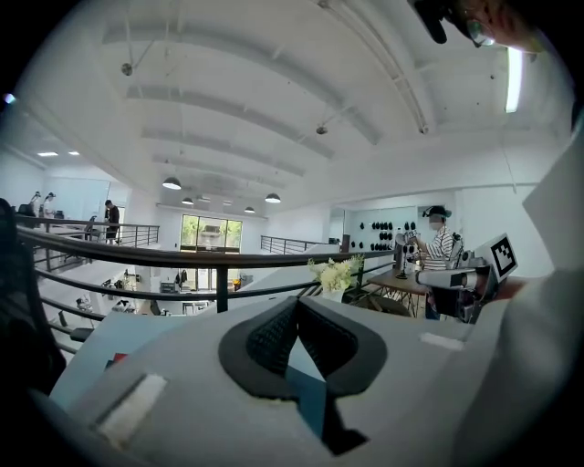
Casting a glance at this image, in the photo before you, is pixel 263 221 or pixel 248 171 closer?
pixel 248 171

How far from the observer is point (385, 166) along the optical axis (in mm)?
2759

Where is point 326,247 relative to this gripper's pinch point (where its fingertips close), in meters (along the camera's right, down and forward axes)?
(0.797, 0.400, 3.204)

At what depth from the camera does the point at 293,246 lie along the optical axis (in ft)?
17.73

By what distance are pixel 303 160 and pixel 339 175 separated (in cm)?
135.5

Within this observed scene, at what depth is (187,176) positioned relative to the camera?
14.702 ft

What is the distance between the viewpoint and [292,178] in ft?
17.45

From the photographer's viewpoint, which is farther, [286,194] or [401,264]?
[286,194]

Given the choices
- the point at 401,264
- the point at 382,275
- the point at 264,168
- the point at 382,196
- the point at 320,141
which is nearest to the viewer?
the point at 382,275

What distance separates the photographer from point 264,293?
80.6 centimetres

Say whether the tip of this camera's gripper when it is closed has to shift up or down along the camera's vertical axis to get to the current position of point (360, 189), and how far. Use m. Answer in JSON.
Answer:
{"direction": "up", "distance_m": 1.085}

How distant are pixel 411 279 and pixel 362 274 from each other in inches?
24.51

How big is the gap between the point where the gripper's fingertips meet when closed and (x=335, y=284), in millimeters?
333

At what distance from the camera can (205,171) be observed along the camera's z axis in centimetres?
419.8

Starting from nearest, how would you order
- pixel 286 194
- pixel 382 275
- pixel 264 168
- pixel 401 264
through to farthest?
pixel 382 275, pixel 401 264, pixel 264 168, pixel 286 194

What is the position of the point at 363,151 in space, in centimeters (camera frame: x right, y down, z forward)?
(194.9, -215.6, 329.4)

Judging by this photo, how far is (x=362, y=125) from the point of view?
7.971 feet

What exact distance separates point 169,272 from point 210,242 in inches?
101.83

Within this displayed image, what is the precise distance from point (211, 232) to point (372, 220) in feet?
22.74

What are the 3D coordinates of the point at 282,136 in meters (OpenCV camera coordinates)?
(-0.288, -2.430, 3.191)

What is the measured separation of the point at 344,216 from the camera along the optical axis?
5.17m

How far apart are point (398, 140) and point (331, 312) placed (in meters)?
4.14

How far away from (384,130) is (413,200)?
2223 mm

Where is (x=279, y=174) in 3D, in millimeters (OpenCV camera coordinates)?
(-533, -2116, 5100)

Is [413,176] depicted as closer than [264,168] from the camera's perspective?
Yes

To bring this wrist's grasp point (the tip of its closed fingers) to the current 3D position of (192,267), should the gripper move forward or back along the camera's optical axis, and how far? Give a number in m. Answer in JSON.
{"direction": "forward", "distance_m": 0.477}

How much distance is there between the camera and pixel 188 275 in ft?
17.13
